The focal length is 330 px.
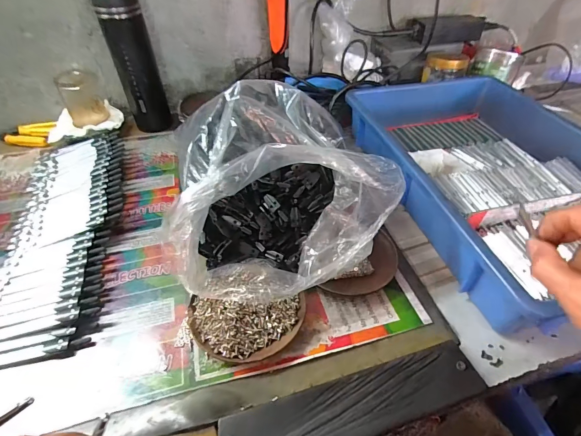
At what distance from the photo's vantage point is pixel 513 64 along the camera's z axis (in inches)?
23.95

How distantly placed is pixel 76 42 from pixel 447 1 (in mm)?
701

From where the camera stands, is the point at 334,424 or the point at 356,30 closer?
the point at 334,424

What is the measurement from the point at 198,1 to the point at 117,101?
0.748 feet

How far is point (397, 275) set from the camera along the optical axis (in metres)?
0.38

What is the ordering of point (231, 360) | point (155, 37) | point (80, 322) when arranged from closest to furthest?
1. point (231, 360)
2. point (80, 322)
3. point (155, 37)

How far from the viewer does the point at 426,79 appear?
2.096 ft

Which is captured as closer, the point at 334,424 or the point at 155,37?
the point at 334,424

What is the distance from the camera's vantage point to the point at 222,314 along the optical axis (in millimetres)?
315

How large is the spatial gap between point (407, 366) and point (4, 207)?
55.0cm

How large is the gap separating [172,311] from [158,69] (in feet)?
1.47

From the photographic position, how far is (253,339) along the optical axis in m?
0.31

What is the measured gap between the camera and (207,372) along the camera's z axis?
30.2 centimetres

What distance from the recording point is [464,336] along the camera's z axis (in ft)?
1.09

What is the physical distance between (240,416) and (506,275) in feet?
0.87

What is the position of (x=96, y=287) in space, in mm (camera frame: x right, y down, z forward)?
(-210, 76, 358)

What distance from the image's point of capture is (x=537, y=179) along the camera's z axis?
45.3cm

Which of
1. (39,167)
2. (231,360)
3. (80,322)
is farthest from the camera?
(39,167)

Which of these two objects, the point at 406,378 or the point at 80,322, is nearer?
the point at 406,378

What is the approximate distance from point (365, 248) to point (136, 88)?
0.46 metres

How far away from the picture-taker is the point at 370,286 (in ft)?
1.18

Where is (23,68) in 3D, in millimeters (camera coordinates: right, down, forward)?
(-431, -240, 532)

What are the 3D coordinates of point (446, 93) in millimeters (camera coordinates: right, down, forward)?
(293, -234, 620)
